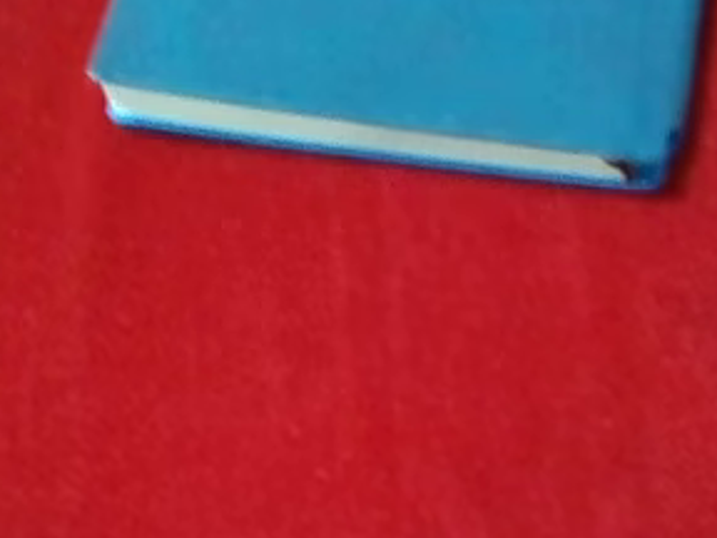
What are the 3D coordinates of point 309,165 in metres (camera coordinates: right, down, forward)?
(-0.013, -0.028, 0.409)

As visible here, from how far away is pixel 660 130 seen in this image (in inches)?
15.32

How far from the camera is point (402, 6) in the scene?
41.0 centimetres

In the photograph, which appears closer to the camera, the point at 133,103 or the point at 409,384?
the point at 409,384

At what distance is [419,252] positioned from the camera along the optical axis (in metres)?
0.395

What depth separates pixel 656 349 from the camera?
37.8 centimetres

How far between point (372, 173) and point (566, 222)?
0.053 metres

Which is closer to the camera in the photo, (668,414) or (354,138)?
(668,414)

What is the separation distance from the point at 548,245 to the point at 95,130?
12.8 centimetres

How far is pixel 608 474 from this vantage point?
0.364m

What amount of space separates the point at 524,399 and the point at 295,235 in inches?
2.97

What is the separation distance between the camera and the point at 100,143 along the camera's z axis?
417 millimetres

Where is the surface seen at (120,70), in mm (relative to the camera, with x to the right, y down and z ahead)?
(-63, -52, 404)

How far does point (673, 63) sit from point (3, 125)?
0.598 ft

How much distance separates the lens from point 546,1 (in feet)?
1.339

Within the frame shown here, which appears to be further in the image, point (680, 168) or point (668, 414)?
point (680, 168)

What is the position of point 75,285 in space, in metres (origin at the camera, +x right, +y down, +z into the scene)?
(-0.074, 0.004, 0.397)

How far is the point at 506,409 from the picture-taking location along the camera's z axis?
37.4cm

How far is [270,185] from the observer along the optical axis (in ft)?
1.336

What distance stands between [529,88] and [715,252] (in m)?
0.064

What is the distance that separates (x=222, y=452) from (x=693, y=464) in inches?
4.51
